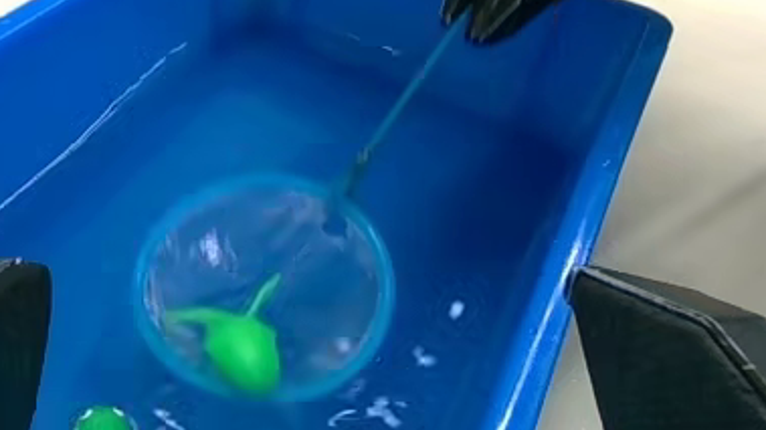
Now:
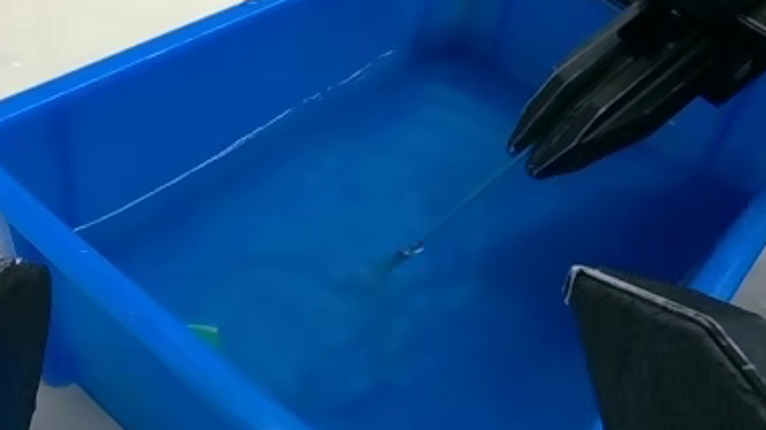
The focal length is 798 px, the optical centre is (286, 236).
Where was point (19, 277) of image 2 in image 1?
on the gripper
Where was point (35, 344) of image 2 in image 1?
on the gripper
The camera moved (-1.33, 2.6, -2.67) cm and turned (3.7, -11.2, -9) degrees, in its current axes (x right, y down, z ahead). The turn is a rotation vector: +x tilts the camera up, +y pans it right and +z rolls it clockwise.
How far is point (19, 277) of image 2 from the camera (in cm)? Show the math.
Match in image 1: it moves with the camera, so can't triangulate
Estimated depth ≈ 8.5 cm
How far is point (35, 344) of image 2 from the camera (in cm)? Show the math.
Match in image 1: it moves with the camera, so can't triangulate
Estimated depth ≈ 9.0 cm
